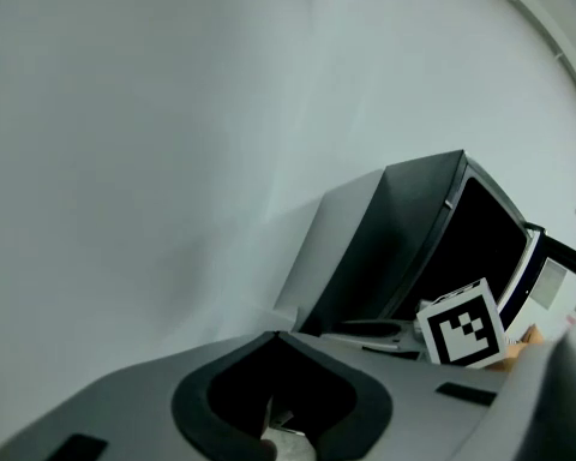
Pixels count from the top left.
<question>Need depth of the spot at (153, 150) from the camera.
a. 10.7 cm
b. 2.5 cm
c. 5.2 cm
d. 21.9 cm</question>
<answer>a. 10.7 cm</answer>
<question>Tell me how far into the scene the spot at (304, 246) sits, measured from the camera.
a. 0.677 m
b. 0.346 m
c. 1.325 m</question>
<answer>a. 0.677 m</answer>
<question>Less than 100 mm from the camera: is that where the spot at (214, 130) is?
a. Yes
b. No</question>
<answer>b. No</answer>
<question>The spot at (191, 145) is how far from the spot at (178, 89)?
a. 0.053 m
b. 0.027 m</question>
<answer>a. 0.053 m</answer>
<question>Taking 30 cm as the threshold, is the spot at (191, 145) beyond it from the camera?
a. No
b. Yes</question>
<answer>a. No</answer>
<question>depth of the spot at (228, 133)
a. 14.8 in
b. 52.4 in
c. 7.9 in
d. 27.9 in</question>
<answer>c. 7.9 in</answer>
